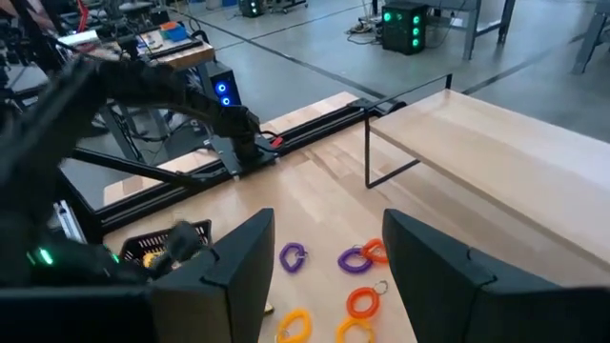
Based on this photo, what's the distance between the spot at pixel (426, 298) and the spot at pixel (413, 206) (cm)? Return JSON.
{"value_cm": 52.8}
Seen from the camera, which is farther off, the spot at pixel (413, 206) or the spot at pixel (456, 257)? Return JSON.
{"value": "spot at pixel (413, 206)"}
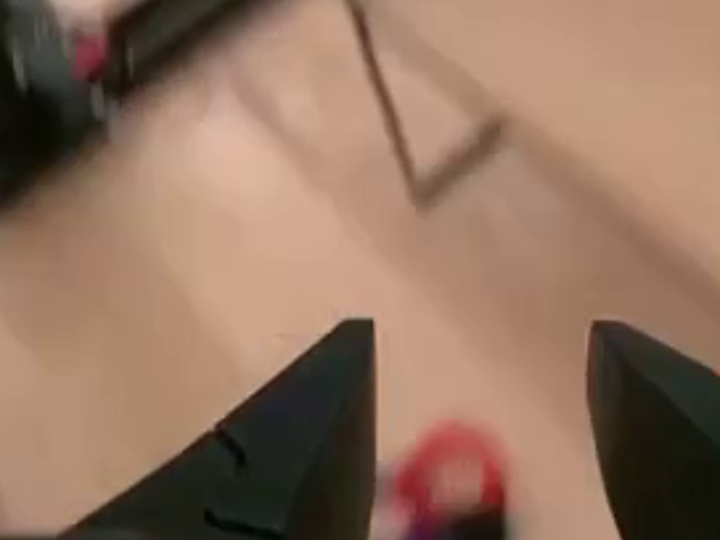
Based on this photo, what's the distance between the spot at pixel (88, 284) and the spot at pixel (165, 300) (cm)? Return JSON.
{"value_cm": 5.5}
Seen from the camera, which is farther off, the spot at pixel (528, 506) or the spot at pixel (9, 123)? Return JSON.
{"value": "spot at pixel (9, 123)"}
